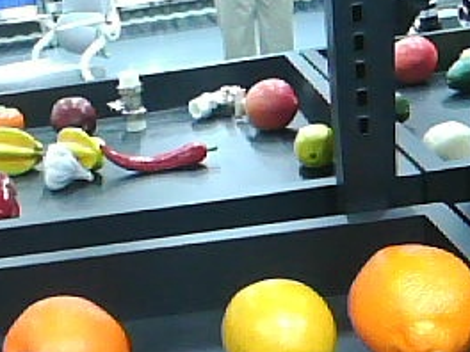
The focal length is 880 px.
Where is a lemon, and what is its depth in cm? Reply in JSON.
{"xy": [280, 328], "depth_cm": 62.9}
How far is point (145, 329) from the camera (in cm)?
80.0
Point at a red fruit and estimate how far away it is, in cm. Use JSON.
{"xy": [413, 52], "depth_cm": 145.7}
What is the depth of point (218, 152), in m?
1.302
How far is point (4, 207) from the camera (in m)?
1.075
